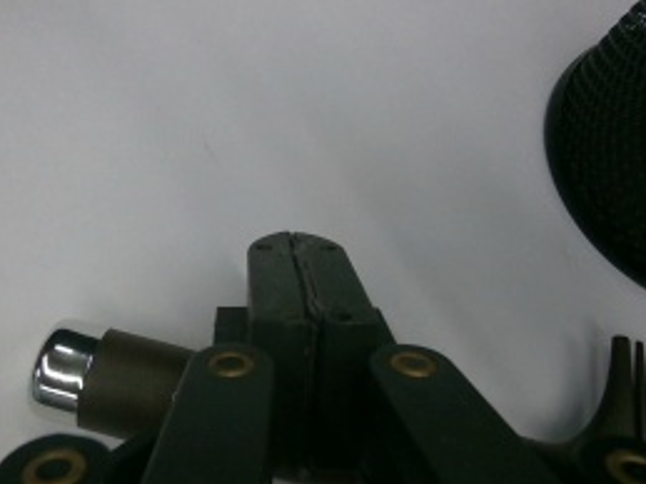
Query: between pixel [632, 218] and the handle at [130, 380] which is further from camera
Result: pixel [632, 218]
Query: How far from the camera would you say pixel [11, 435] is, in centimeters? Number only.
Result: 10.0
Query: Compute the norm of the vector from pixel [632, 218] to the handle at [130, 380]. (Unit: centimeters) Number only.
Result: 11.5
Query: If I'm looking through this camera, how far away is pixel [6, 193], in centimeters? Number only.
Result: 11.8
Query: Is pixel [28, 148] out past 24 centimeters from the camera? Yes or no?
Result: no
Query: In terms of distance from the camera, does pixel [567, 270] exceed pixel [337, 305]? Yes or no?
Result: yes
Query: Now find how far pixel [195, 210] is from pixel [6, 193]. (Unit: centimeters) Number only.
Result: 4.5
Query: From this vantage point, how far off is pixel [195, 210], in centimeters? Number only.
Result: 12.5
